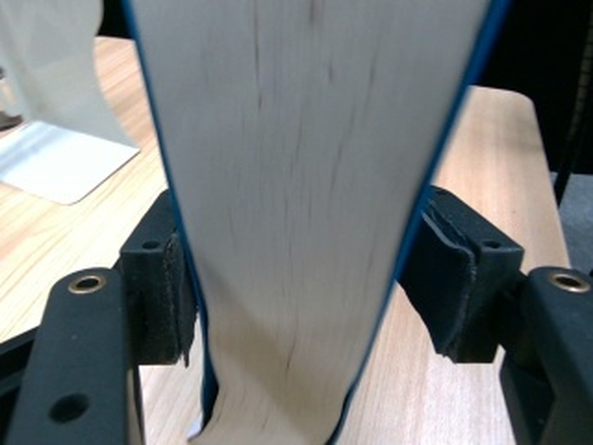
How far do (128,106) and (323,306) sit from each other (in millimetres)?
402

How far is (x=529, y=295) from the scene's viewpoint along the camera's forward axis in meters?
0.073

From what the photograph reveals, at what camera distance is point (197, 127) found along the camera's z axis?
0.237ft

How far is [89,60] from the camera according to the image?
1.047ft

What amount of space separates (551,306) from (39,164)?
383mm

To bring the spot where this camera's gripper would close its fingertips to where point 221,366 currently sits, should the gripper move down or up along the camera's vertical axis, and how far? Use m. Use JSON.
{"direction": "down", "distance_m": 0.038}

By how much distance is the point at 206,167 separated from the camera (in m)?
0.077

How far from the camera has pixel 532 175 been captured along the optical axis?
0.349m

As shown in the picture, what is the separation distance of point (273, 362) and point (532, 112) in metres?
0.441

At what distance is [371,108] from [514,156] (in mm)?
361

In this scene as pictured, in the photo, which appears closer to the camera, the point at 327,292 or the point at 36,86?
the point at 327,292

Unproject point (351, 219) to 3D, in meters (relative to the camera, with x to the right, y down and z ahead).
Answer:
(0.011, -0.001, 0.082)

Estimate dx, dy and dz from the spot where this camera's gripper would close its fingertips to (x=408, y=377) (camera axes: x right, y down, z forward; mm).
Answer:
(55, 79, 101)

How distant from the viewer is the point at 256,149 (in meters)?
0.074

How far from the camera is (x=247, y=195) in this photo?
8.0cm

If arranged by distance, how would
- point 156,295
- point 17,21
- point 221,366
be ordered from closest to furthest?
point 156,295, point 221,366, point 17,21

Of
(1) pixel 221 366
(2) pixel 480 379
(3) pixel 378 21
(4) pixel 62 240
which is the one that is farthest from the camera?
(4) pixel 62 240

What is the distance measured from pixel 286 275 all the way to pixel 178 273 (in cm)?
2.4

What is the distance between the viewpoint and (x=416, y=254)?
9.6 centimetres

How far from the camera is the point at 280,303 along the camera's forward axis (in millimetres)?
95

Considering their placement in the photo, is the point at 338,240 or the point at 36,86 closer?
the point at 338,240

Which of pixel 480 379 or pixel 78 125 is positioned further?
pixel 78 125

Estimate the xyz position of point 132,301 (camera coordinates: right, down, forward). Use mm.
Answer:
(-31, 15, 75)

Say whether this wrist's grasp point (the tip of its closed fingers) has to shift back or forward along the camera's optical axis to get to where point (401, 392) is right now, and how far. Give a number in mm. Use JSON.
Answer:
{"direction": "forward", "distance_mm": 94}

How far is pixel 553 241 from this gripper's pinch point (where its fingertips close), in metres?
0.250

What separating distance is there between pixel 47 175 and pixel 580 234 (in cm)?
141.2

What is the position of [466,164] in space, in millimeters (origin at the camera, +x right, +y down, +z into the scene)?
(147, -51, 358)
